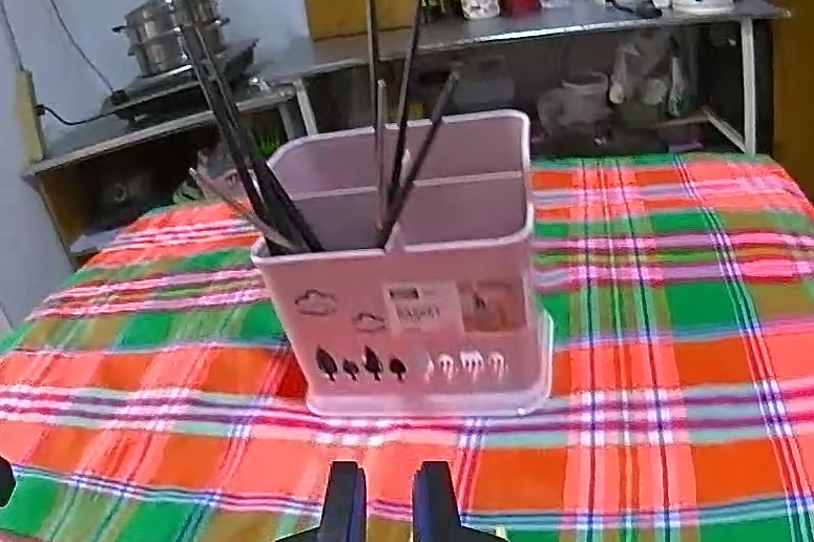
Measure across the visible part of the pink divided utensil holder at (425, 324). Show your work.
True size ≈ 13.9 cm
Opposite edges: (268, 288), (531, 259)
Size in pixels = √((531 − 268)² + (288 − 259)²) = 265 px
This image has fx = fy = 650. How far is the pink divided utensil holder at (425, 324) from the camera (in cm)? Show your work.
Distance from the camera = focal length × true size / size in pixels = 650 × 13.9 / 265 = 34.1 cm
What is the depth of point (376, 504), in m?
0.315
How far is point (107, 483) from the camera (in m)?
0.371
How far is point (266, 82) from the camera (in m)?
1.331
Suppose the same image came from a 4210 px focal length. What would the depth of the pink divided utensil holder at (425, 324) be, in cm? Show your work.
Distance from the camera = focal length × true size / size in pixels = 4210 × 13.9 / 265 = 220.8 cm
